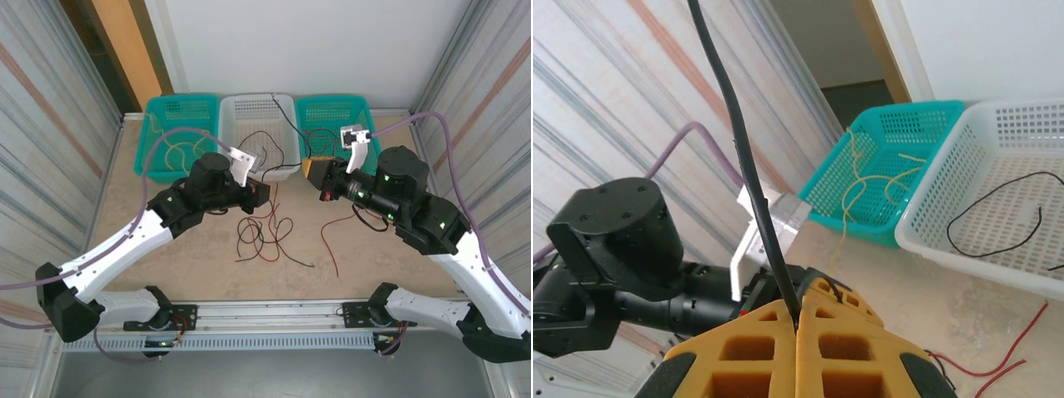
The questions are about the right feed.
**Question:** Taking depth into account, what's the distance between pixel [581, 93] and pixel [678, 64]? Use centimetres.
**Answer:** 20.3

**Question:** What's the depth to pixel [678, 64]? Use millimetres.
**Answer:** 720

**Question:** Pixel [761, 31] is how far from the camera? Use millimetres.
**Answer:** 831

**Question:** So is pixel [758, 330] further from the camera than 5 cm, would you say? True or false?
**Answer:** true

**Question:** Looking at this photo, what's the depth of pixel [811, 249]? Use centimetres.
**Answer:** 75.0

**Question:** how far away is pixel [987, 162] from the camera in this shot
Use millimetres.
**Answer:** 632

